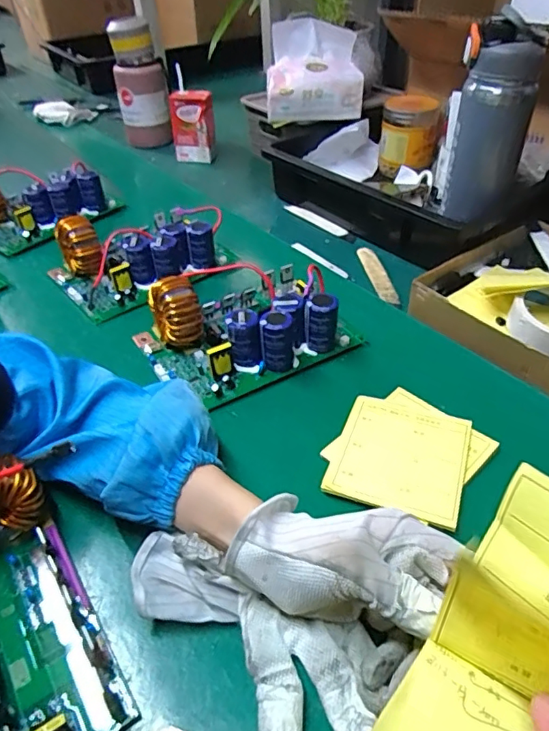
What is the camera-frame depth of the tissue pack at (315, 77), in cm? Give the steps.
Edges: (310, 17), (310, 122)
Real size across the line of sight: about 15.8 cm
Size in the image = 122 - 17 = 105 px
Focal length: about 520 px
Distance = focal length * real size / size in the image = 520 * 15.8 / 105 = 78.2 cm
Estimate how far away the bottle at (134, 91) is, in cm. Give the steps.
Edges: (128, 16), (153, 148)
Real size across the line of sight: about 24.5 cm
Size in the image = sqrt((153 - 128)^2 + (148 - 16)^2) = 134 px
Distance = focal length * real size / size in the image = 520 * 24.5 / 134 = 95.1 cm
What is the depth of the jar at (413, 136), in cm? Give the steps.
Edges: (403, 94), (393, 179)
Real size across the line of sight: about 13.3 cm
Size in the image = sqrt((403 - 393)^2 + (179 - 94)^2) = 86 px
Distance = focal length * real size / size in the image = 520 * 13.3 / 86 = 80.4 cm
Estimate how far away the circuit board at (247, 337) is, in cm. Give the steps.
Edges: (156, 377), (337, 300)
Real size across the line of sight: about 18.9 cm
Size in the image = sqrt((337 - 156)^2 + (377 - 300)^2) = 197 px
Distance = focal length * real size / size in the image = 520 * 18.9 / 197 = 49.9 cm
